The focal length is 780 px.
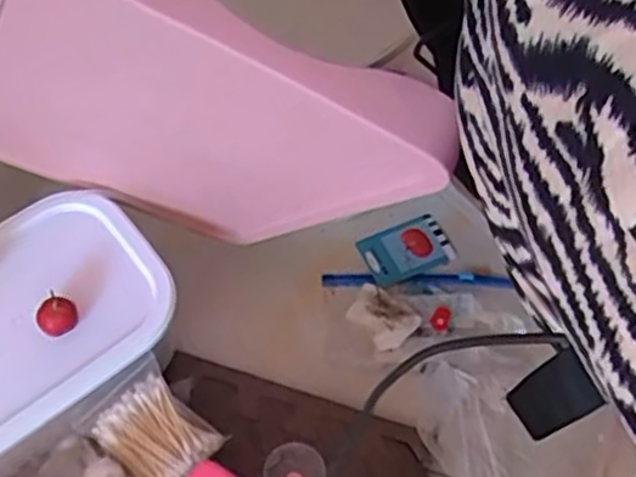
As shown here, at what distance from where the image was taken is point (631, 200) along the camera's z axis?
0.206m

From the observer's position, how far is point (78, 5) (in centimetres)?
37.6

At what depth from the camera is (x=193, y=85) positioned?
1.455ft

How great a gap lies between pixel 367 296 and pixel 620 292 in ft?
1.870

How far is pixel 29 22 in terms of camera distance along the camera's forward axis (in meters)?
0.405

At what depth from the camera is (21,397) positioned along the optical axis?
0.584 m

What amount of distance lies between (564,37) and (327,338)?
0.543 metres

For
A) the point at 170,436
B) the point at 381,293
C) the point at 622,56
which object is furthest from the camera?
the point at 381,293

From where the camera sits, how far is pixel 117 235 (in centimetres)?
64.3

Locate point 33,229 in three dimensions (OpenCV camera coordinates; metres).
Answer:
(-0.236, -0.008, 0.646)

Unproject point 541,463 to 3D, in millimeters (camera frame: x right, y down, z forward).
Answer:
(196, 196, 695)

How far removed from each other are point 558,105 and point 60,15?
270 millimetres

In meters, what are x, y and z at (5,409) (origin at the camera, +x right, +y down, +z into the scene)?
(-0.229, 0.125, 0.578)

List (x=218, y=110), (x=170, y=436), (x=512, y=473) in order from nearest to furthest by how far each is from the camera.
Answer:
1. (x=218, y=110)
2. (x=170, y=436)
3. (x=512, y=473)

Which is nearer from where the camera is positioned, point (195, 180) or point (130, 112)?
point (130, 112)

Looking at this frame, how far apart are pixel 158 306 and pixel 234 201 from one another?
0.101 metres

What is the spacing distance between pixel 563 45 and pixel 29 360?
495 millimetres

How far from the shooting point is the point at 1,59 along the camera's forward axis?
459 millimetres

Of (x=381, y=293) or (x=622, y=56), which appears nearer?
(x=622, y=56)

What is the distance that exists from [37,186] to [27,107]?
0.784 feet

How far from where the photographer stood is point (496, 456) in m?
0.685

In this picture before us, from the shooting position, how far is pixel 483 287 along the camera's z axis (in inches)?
30.61
